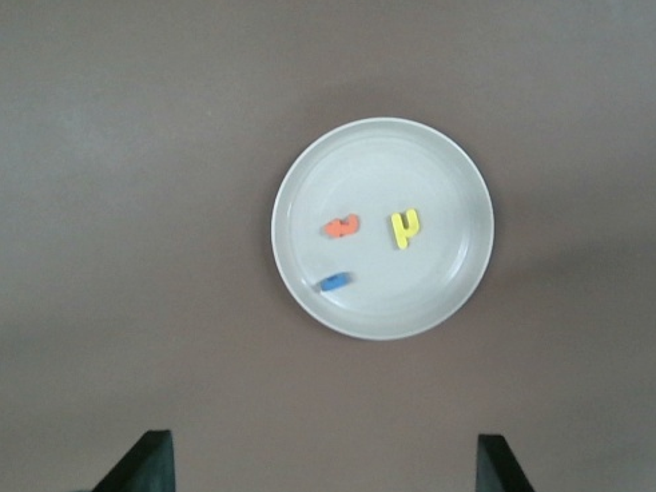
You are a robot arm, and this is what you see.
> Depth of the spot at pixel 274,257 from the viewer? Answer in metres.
Approx. 0.460 metres.
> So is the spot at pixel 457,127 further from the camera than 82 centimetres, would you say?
Nope.
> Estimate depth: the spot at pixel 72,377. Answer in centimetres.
Approx. 51.0 centimetres.
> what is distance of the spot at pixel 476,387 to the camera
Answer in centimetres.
Approx. 50.7 centimetres.
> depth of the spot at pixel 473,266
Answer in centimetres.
Approx. 46.8 centimetres.
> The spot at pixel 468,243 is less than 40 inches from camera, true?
Yep.
